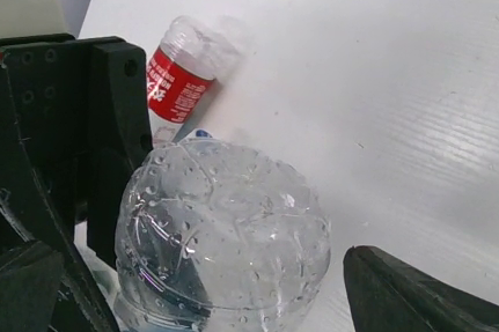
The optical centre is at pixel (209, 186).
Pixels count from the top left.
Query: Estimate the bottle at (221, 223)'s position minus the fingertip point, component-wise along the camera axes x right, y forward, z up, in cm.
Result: (0.6, -1.2, 0.8)
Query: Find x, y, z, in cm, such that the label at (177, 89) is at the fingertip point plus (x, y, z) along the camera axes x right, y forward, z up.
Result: (-2.7, 32.6, 11.0)
